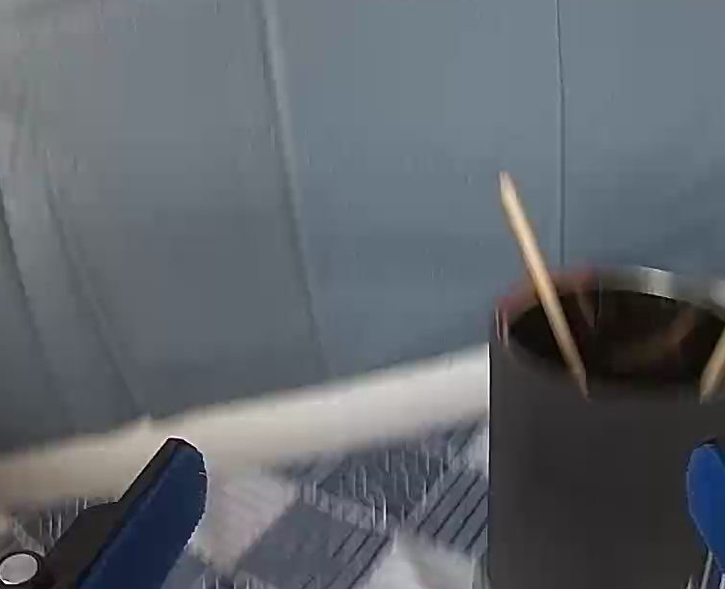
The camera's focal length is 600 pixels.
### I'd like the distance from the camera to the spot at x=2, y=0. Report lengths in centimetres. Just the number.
29.5

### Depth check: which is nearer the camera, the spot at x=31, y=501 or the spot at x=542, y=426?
spot at x=542, y=426

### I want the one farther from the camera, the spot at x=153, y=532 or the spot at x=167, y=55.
spot at x=167, y=55

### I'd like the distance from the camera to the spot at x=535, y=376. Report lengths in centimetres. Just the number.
18.3

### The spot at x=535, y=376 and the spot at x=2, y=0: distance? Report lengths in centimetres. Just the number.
37.4

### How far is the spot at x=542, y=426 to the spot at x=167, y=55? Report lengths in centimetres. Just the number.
30.3

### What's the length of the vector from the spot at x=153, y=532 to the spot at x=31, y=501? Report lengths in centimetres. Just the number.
36.9

